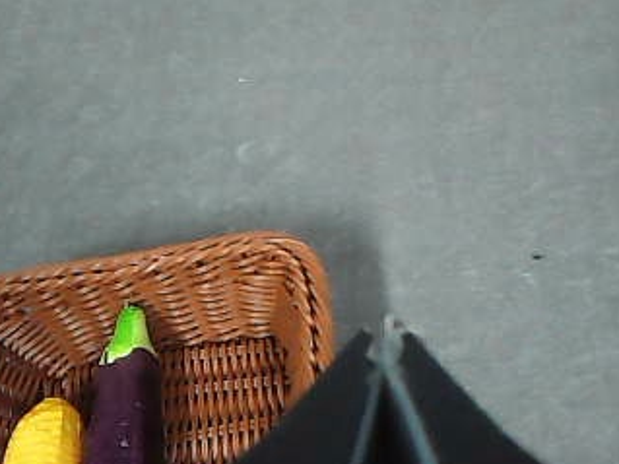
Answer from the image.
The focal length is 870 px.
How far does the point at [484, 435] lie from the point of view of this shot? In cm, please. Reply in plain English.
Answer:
9.5 cm or so.
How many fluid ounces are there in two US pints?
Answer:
There are 32 US fluid ounces in two US pints.
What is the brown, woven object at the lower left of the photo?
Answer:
It is a wicker basket.
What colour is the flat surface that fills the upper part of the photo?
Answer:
Plain grey
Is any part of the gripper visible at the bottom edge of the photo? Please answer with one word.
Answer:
Yes
